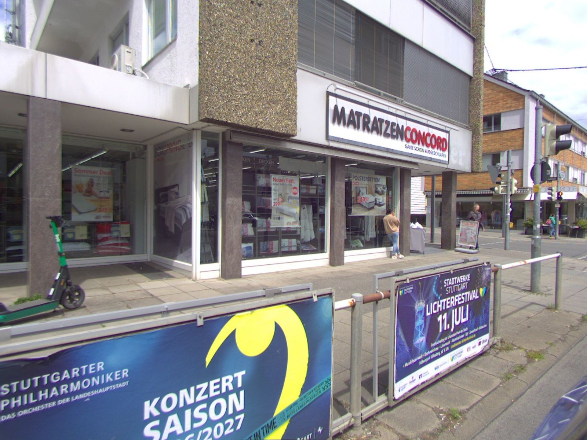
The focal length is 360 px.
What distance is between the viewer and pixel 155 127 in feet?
23.4

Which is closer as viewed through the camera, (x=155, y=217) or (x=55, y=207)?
(x=55, y=207)

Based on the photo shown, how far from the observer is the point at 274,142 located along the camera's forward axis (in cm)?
767

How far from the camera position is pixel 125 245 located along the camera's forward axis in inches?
345

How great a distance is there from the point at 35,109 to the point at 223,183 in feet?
10.9

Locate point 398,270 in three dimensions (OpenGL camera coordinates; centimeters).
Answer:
(253, -117, -895)

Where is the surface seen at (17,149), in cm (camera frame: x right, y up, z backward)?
(-1073, 265, -1376)

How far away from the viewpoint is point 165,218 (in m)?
8.26

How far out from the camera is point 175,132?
748 cm

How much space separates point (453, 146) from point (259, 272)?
8.79 meters

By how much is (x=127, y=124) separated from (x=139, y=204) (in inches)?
96.6

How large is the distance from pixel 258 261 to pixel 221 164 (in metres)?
2.20

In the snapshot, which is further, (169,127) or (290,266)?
(290,266)

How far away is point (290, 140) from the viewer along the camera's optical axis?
8.00 meters

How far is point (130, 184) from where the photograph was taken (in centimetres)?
894

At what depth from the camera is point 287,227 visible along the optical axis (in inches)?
377

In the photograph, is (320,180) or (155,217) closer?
(155,217)

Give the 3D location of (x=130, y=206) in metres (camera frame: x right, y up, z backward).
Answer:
(-4.07, 0.33, -8.95)

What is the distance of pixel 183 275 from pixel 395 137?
6.90 metres

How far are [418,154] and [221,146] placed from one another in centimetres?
665

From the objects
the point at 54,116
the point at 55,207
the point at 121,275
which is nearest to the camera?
the point at 55,207

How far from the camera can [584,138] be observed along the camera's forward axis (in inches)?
1438

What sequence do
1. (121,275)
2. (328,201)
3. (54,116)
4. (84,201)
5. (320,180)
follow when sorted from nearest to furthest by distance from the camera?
(54,116)
(121,275)
(84,201)
(328,201)
(320,180)
